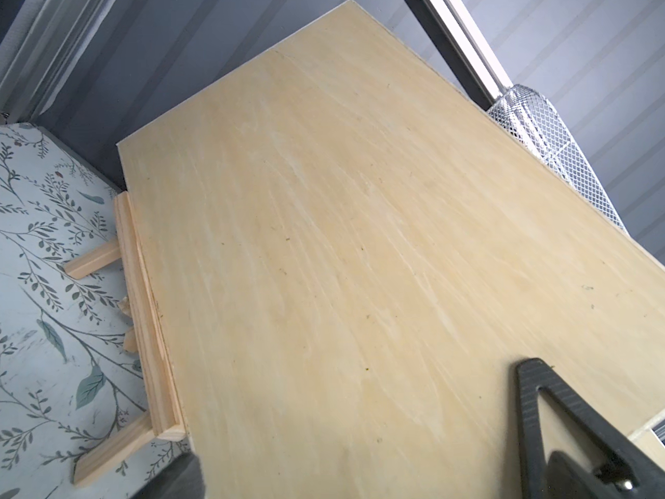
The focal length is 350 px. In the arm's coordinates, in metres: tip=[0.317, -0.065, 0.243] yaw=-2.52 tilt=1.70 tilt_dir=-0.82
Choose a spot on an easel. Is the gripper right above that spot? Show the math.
Easel: at (151, 348)
Spot straight below the gripper: below the image
Gap right in the image ≈ -0.079 m
Gap up in the image ≈ 0.140 m
Image right, in the arm's axes = (cos(yaw), sin(yaw)) = (cos(-2.52), sin(-2.52)) = (-0.813, -0.582)
Image up, in the arm's axes = (-sin(yaw), cos(yaw)) = (0.582, -0.813)
Move = gap right × image right + gap up × image up = -0.079 × (-0.813, -0.582) + 0.140 × (0.582, -0.813) = (0.146, -0.068) m
Goal = tip + move = (0.317, -0.065) + (0.146, -0.068) = (0.463, -0.133) m
Length of the move = √(0.146² + (-0.068)²) = 0.161 m
Lined up (within 0.02 m)? 0.161 ≥ 0.02, so no
